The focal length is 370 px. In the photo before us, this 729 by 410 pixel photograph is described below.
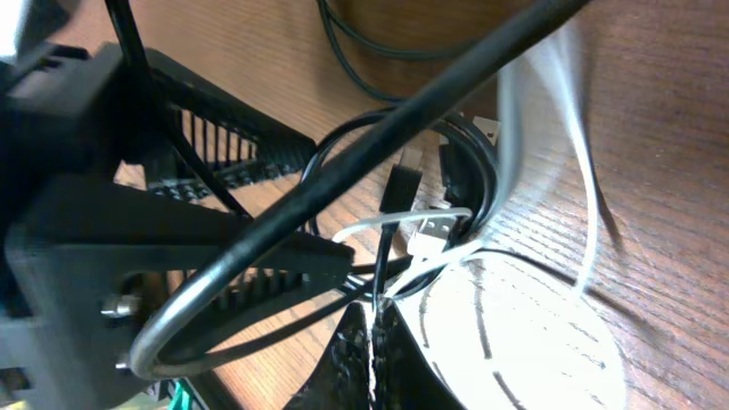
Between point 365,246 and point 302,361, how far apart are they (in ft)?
0.355

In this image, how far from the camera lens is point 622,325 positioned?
0.453 feet

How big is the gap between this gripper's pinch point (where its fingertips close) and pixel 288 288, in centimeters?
2.3

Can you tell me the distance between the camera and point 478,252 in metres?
0.170

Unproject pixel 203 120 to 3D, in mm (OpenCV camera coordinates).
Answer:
(-62, -33, 145)

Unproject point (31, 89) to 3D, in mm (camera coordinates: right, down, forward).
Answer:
(-89, -31, 99)

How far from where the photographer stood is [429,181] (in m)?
0.182

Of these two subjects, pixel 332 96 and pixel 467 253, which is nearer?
pixel 467 253

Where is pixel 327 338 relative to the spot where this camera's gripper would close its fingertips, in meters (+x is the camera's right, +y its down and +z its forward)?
(-0.022, 0.053, 0.146)

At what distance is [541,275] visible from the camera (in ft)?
0.505

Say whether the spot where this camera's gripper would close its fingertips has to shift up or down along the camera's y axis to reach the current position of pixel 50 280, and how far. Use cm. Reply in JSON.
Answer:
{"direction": "up", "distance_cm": 2.0}

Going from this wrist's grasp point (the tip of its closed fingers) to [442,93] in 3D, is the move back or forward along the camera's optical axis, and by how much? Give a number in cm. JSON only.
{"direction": "back", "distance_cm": 3.3}

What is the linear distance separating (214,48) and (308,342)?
231 millimetres

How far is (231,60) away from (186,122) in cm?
15.1

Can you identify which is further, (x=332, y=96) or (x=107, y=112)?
(x=332, y=96)

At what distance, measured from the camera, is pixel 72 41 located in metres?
0.489

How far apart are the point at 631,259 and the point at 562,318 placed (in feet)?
0.117

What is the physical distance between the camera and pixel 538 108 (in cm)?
14.8

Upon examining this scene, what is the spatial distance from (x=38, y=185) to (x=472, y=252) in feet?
0.508

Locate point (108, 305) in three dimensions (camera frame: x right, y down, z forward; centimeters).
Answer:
(-5.2, 2.1, 7.6)

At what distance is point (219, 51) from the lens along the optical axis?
281 millimetres

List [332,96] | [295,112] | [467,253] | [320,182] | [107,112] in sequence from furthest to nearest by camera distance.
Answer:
[295,112] → [332,96] → [467,253] → [107,112] → [320,182]

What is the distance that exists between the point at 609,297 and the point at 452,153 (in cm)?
8.2

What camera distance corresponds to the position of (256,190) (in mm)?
270

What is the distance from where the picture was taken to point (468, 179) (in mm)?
159

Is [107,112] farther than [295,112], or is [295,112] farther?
[295,112]

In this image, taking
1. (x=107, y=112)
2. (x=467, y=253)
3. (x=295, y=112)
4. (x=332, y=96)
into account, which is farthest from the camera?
(x=295, y=112)
